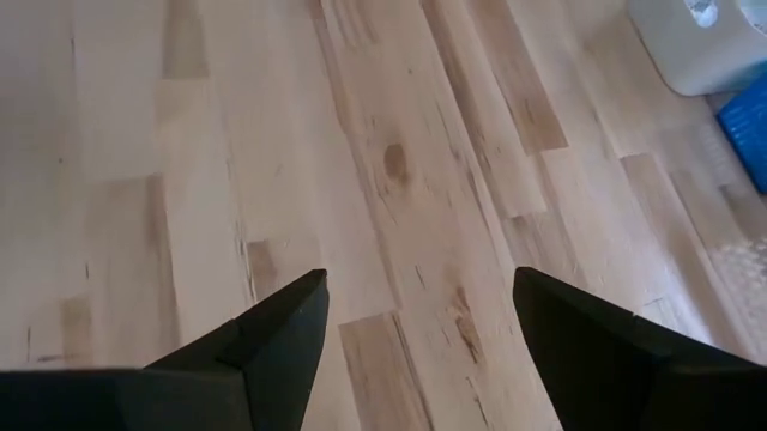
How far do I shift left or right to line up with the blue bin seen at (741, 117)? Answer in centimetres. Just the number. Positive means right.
31.0
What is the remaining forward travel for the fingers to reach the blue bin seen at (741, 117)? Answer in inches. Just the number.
10.5
